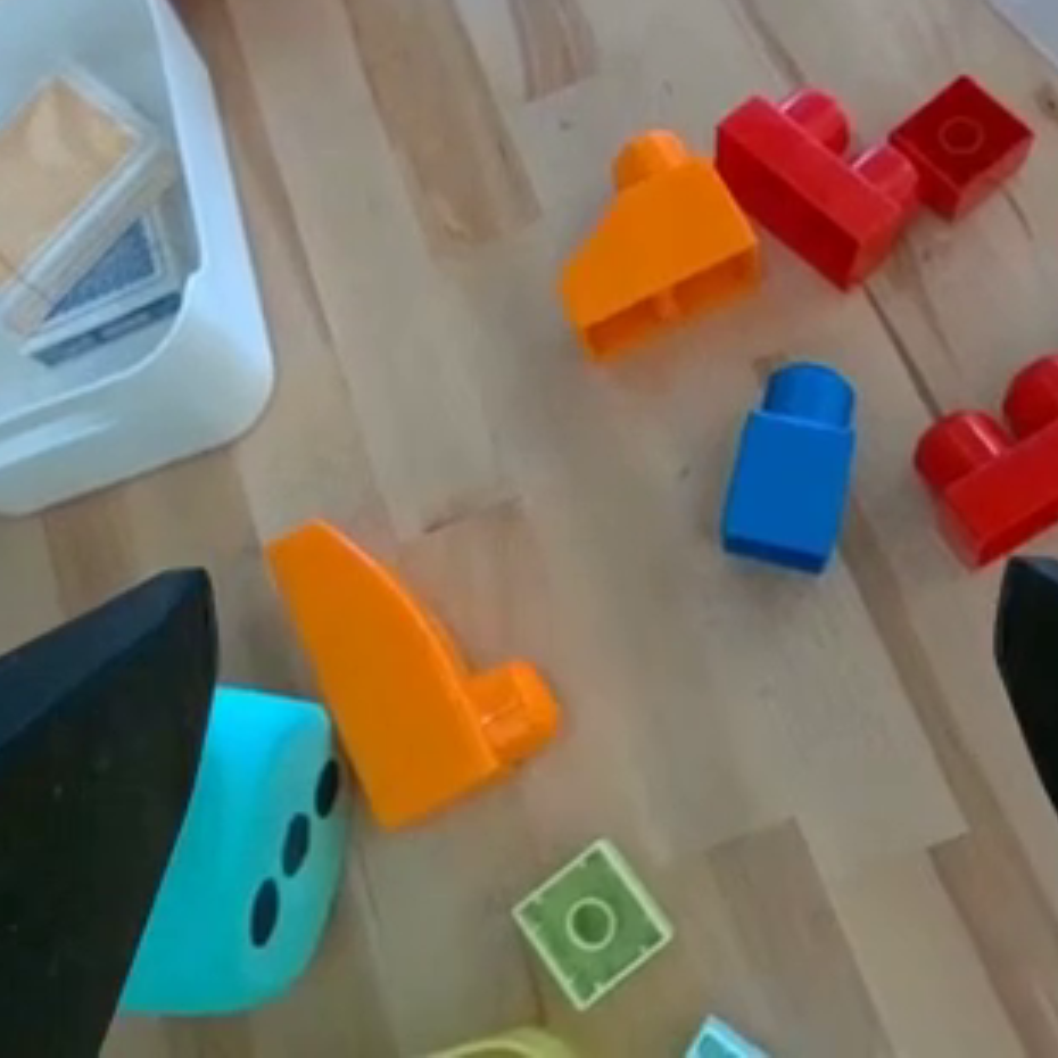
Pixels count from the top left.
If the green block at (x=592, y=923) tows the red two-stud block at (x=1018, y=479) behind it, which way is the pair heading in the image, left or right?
Left
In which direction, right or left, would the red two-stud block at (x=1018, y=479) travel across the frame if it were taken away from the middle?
Right
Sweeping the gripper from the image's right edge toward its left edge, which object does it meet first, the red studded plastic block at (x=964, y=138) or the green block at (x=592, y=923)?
The red studded plastic block
